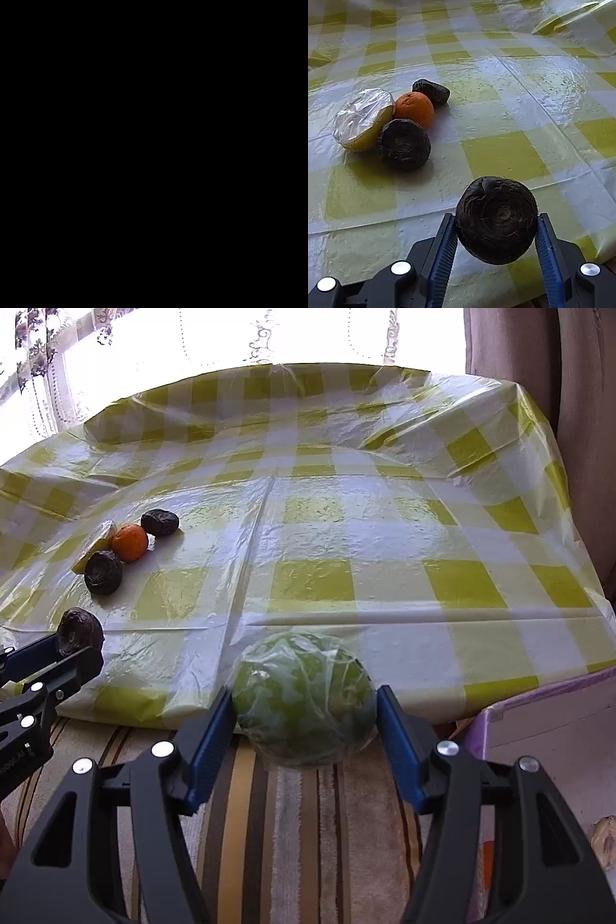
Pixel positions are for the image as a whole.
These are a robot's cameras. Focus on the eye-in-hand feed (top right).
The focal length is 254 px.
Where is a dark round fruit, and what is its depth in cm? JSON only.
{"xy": [496, 220], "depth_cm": 11.2}
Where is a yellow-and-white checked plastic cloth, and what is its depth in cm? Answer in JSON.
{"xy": [536, 84], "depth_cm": 29.7}
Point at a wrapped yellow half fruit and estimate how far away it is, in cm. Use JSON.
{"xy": [363, 124], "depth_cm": 17.1}
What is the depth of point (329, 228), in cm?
13.9
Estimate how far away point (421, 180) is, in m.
0.177
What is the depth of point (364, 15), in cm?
42.1
